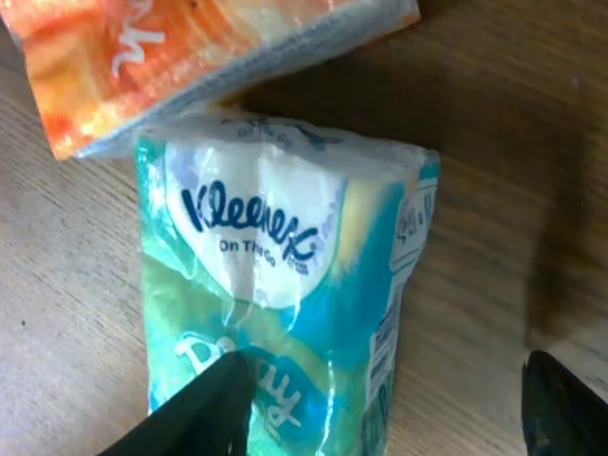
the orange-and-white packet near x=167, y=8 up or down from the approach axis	Up
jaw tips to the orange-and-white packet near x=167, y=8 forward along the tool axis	1.7cm
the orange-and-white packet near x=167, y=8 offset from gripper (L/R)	Left by 3.5cm
